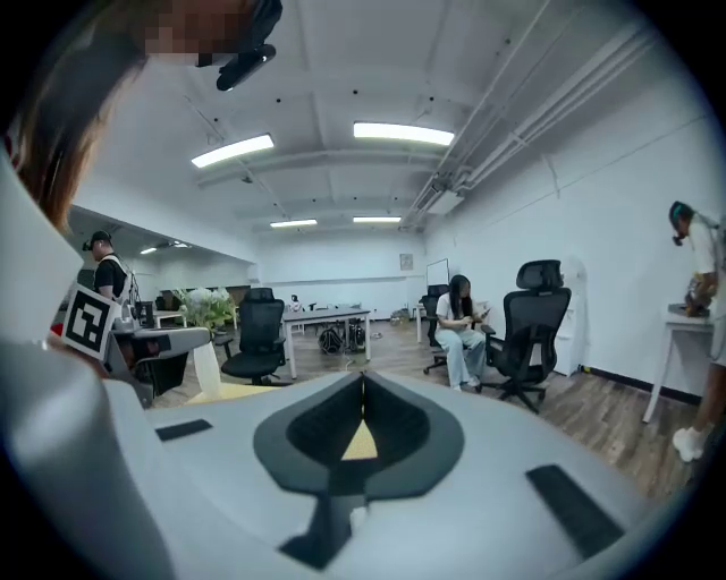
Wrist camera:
Depth of the seated person from the viewer? I need it in meters. Leave out the unit.

1.60

distance from camera to the spot at pixel [420, 202]? I need it in meters. Leave out the unit.

3.53

